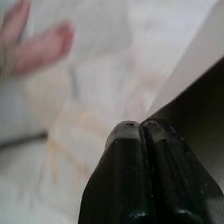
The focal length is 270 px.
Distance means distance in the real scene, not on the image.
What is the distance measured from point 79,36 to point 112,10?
0.13 metres

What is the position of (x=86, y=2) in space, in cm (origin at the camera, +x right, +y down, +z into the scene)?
(-7.7, -33.3, 80.8)

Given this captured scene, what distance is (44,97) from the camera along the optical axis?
83.5 cm

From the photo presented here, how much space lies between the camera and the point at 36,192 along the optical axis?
0.82 m

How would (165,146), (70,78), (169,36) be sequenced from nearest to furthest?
1. (165,146)
2. (169,36)
3. (70,78)

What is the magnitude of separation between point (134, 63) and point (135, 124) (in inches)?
25.49

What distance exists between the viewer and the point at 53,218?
0.79 meters

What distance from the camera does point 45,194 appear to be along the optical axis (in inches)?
31.66

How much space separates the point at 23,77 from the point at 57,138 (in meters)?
0.24

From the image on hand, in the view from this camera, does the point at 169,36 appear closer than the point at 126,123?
No

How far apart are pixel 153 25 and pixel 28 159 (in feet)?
1.82

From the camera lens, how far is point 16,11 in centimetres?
84.5

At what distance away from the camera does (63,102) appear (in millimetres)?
804

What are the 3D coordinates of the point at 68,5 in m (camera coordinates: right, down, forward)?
(-0.137, -0.336, 0.833)

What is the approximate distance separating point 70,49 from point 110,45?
0.14m

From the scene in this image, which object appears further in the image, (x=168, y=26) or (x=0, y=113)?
(x=0, y=113)

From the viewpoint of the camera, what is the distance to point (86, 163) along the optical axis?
2.478ft

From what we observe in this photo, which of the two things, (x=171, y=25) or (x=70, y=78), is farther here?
(x=70, y=78)

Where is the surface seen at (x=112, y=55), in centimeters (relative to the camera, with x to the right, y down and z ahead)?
(0.1, -15.9, 75.0)

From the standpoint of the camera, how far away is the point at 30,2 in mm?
889

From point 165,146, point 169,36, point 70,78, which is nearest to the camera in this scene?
point 165,146

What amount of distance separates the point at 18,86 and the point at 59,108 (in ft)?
0.60

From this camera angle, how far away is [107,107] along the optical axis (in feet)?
2.42
